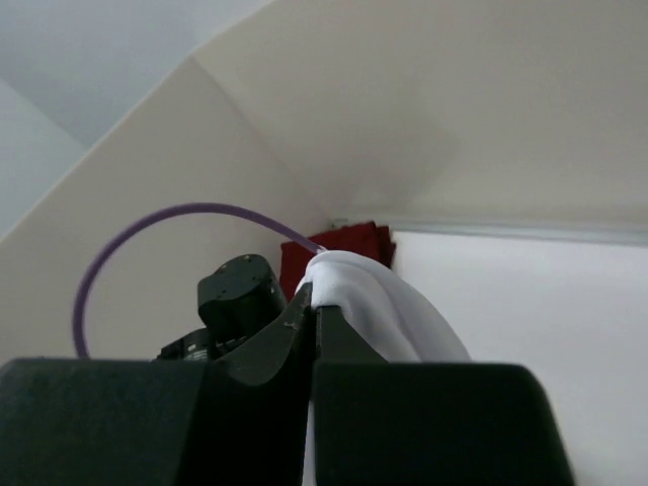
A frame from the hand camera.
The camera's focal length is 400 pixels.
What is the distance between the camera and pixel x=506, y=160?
0.659m
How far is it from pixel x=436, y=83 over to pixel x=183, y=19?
0.516m
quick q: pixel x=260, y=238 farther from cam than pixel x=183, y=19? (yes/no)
yes
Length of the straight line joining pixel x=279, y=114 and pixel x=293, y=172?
0.215m
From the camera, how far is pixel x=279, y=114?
0.856m
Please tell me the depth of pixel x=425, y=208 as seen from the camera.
0.892m
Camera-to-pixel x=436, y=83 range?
0.595m
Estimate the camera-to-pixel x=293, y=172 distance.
1.050m
